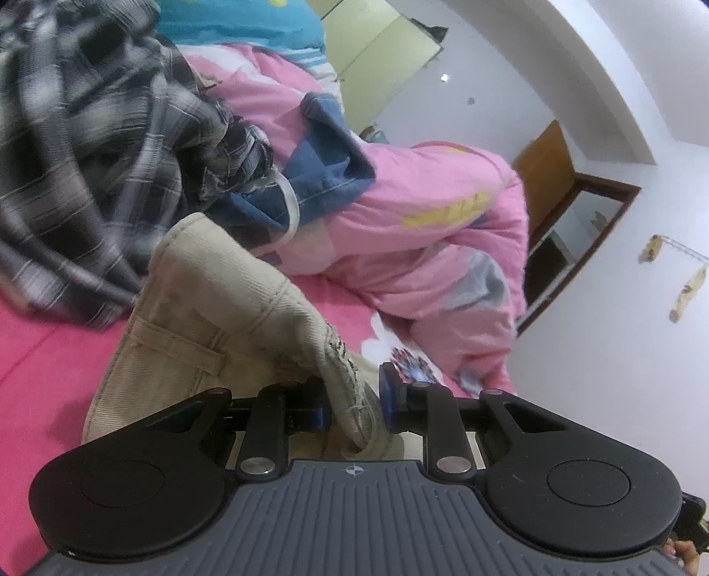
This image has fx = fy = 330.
(1) Say whether the surface at (217, 191) is located less than 1.4 ft from the camera that shot this. Return a boolean.
Solution: true
(2) What is the distance between the camera and the surface at (561, 257)?
Solution: 8 ft
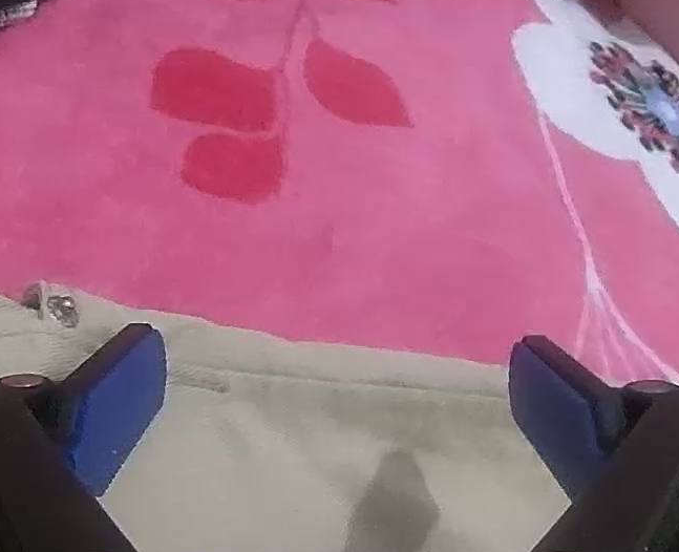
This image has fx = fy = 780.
(3) Say whether the surface at (100, 406) is located less than 0.8 ft from the camera that shot this. Return a boolean.
Solution: true
(4) What is the distance between the camera and the surface at (320, 161)?
Solution: 1 ft
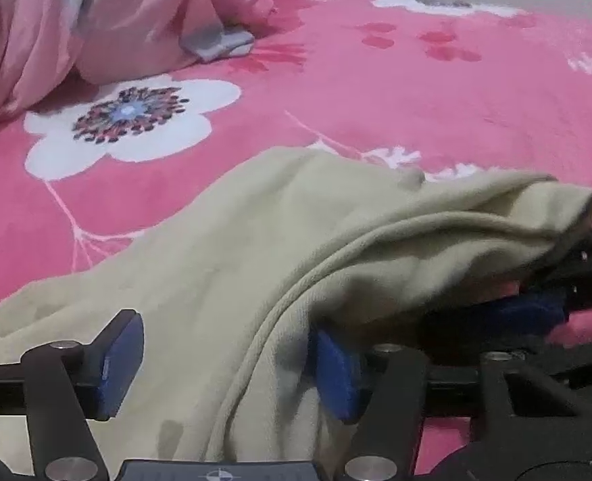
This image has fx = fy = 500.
(5) Say whether the surface at (480, 44) is located less than 5 ft from the camera that shot this. Return a boolean.
Solution: true
(6) What is the distance between the camera and the surface at (449, 164)?
Solution: 1 ft
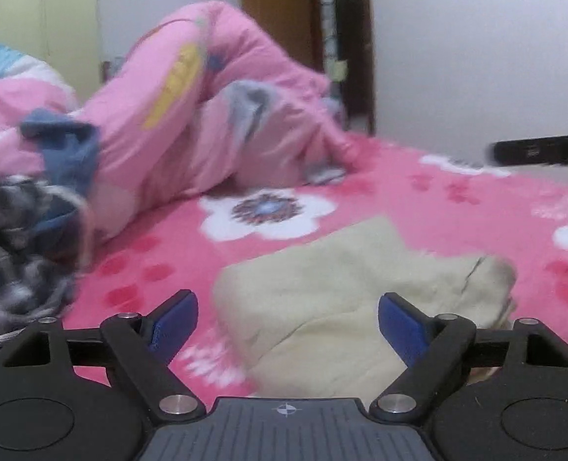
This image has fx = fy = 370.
(7) Say whether the surface at (303, 333) is located less than 1.4 ft from the camera that shot this. Return a boolean.
Solution: true
